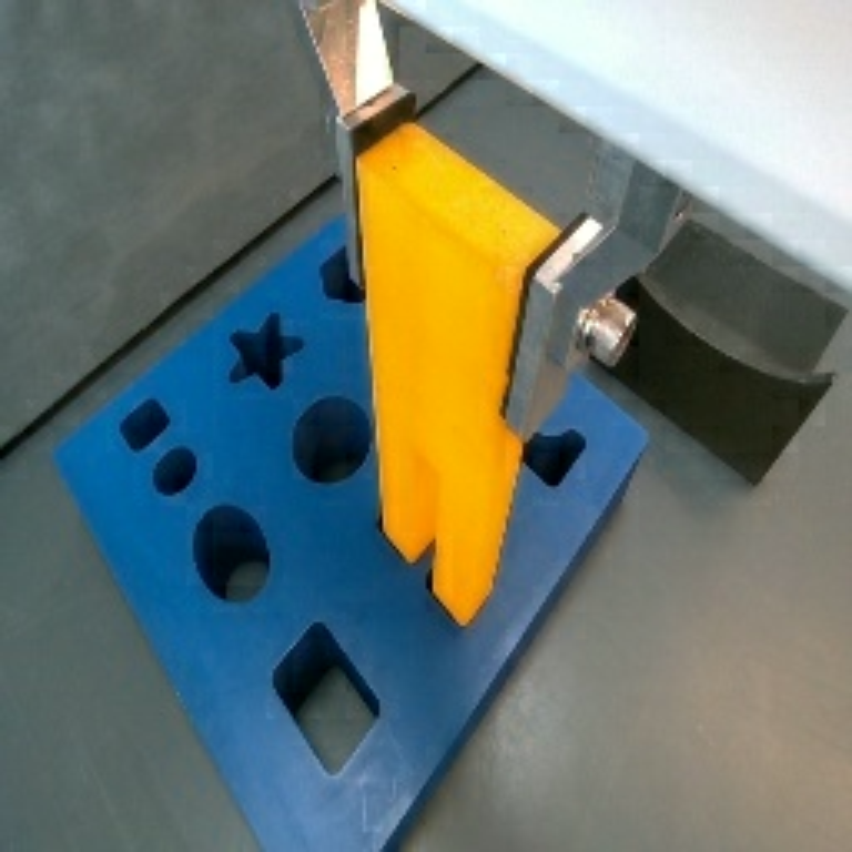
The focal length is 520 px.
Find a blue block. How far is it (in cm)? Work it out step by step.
Location: (251, 444)
Edges: (108, 410), (509, 668)
Size in pixels = √((509 − 108)² + (668 − 410)²) = 477 px
Real size ≈ 23.6 cm
Depth = focal length × real size ÷ size in pixels = 520 × 23.6 ÷ 477 = 25.7 cm
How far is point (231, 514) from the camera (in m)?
0.266
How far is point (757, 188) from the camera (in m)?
0.064
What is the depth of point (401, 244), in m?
0.135
